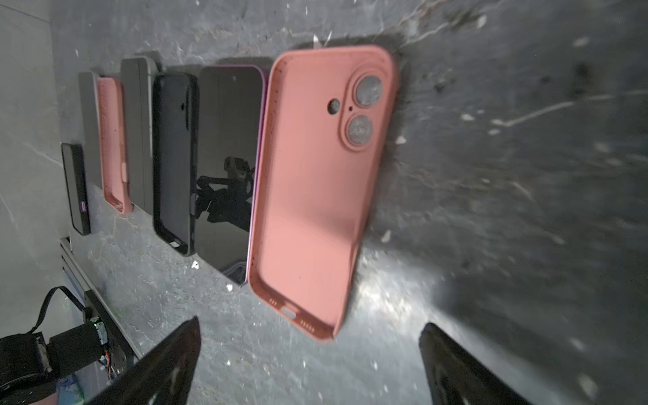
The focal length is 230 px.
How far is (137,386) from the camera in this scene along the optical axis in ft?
0.20

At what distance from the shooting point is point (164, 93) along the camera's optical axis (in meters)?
0.21

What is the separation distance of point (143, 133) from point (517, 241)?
30.0 centimetres

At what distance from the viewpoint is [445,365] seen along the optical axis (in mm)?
77

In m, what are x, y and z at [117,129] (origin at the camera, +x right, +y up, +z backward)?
(-0.242, 0.087, -0.286)

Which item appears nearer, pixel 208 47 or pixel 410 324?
pixel 410 324

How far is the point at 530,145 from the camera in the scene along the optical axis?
84 millimetres

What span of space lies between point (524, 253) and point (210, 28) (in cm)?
23.1

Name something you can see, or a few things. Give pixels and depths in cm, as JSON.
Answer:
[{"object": "purple-edged black phone", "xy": [228, 168], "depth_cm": 17.3}]

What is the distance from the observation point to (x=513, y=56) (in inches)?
3.30

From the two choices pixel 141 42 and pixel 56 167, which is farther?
pixel 56 167

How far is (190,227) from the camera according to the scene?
0.693ft

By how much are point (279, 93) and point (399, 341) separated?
150 mm

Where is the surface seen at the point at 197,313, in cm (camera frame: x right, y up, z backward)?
(-11.5, -10.6, -23.2)

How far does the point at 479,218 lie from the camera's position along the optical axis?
3.75 inches

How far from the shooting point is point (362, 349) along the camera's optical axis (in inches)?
5.22

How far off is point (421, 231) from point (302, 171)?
7.3 centimetres

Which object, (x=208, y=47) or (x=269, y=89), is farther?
(x=208, y=47)
